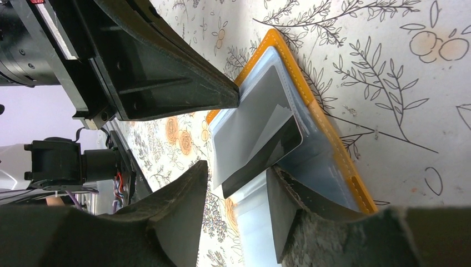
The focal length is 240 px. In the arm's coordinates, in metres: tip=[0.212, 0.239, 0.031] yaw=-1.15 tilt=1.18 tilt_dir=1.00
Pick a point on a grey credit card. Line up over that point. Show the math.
Grey credit card: at (258, 133)
Going straight down, the gripper lands at: (250, 164)
Offset right in the image ≈ 0.006 m
Offset up in the image ≈ 0.019 m
Image right, in the arm's axes = (cos(yaw), sin(yaw)) = (cos(-1.15), sin(-1.15)) = (0.408, -0.913)
Image up, in the arm's axes = (-sin(yaw), cos(yaw)) = (0.913, 0.408)
Move = offset right · image right + offset up · image up = 0.006 · (0.408, -0.913) + 0.019 · (0.913, 0.408) = (0.020, 0.002) m
New position = tip + move = (0.212, 0.239) + (0.020, 0.002) = (0.232, 0.241) m
Distance to move = √(0.020² + 0.002²) = 0.02010 m
Already lined up (within 0.02 m)? 0.02010 ≥ 0.02, so no
